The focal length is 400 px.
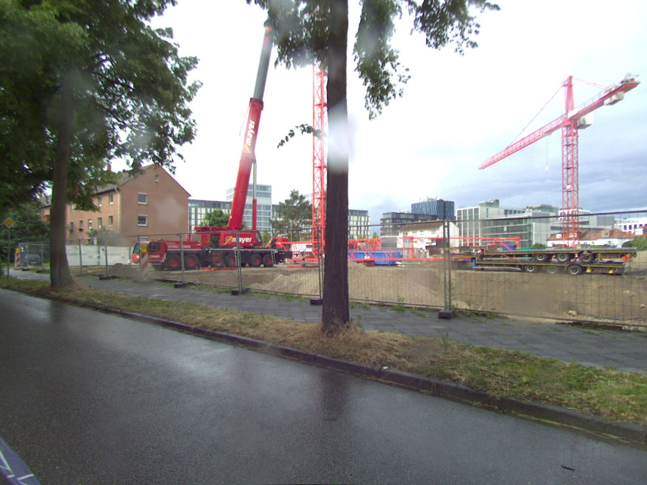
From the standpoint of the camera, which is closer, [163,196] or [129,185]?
[129,185]

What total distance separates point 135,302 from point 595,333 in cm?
2146

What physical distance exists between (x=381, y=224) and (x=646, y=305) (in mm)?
23590

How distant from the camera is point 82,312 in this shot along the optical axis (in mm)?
10166

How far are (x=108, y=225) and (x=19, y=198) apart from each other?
29.0m

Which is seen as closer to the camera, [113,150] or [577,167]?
[113,150]

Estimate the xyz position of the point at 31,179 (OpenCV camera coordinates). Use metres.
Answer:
(-16.43, -3.44, 22.25)

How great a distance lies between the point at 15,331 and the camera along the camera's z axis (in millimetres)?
7431

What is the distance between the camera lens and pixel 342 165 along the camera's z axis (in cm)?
611

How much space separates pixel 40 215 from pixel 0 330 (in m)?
59.8

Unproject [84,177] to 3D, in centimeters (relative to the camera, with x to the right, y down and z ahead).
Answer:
(-1357, -360, 2253)

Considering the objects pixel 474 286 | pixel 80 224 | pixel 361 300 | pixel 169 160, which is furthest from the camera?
pixel 80 224

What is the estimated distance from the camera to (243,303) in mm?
10776

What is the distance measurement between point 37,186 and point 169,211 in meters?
30.1

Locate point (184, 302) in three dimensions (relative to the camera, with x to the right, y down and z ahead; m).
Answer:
(-3.79, 1.60, 10.86)

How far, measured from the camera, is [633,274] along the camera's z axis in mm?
29020

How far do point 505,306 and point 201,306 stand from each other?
2450cm

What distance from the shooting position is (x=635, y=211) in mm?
6433

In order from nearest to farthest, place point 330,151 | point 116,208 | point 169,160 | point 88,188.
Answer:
point 330,151, point 169,160, point 88,188, point 116,208

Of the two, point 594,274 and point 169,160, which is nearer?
point 169,160

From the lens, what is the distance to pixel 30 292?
14319 mm

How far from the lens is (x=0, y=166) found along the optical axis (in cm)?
2004

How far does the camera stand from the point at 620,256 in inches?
1082
